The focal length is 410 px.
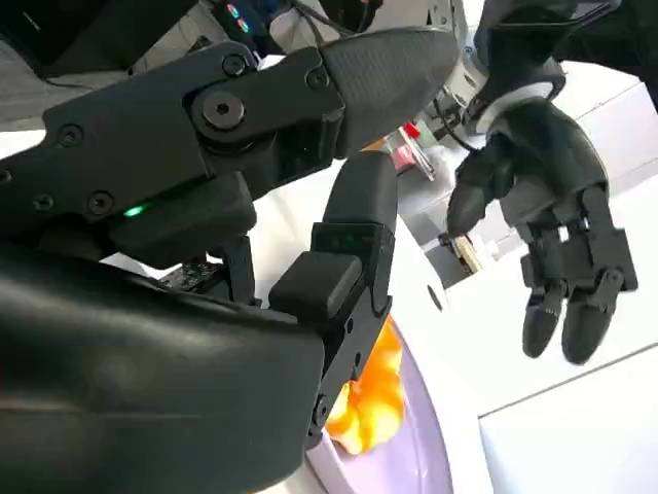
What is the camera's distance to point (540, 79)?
26.4 cm

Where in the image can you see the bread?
(370, 395)

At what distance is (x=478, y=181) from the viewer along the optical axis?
261 millimetres

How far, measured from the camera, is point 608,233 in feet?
0.802
